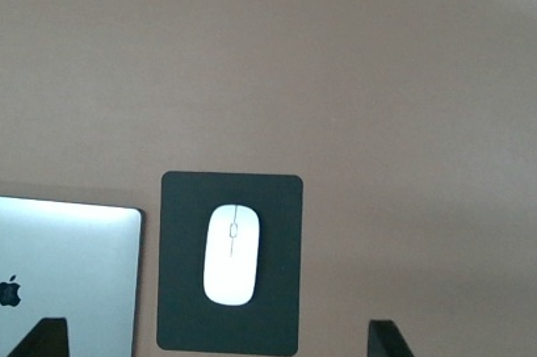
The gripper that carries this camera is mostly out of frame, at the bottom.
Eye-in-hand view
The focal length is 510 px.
- How far away from the fingertips is the mouse?
- 40.6 cm.
